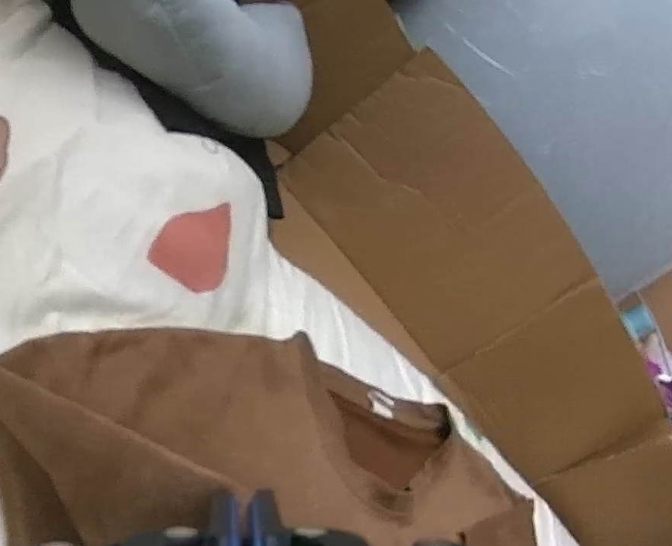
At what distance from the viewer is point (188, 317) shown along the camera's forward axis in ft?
1.055

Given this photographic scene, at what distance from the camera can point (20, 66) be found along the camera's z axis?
0.896 feet

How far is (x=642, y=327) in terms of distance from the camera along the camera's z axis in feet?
2.110

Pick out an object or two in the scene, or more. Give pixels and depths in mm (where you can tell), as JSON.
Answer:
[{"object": "grey wrapped panel", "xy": [627, 45], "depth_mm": 465}, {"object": "white printed bedsheet", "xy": [12, 230], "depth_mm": 246}, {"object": "brown T-shirt", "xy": [166, 429]}]

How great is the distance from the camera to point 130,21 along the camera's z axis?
29.3 cm

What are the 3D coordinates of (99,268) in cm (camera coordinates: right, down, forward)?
(-12.0, -0.5, 27.5)

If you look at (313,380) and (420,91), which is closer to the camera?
(313,380)

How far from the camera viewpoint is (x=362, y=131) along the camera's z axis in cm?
55.3

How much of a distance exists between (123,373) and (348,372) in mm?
219

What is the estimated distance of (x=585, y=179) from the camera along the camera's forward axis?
53.7 centimetres

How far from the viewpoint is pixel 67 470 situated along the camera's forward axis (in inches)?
6.85

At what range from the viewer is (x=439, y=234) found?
57.6cm

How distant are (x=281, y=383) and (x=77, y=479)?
197 millimetres

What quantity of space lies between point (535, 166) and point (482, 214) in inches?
2.92

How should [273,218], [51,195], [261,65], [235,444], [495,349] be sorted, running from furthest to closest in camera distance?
[495,349] > [273,218] > [261,65] > [235,444] > [51,195]

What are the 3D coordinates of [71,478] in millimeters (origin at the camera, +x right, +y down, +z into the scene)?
(-91, 71, 174)

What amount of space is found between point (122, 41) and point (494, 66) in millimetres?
345

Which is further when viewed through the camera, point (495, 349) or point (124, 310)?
point (495, 349)
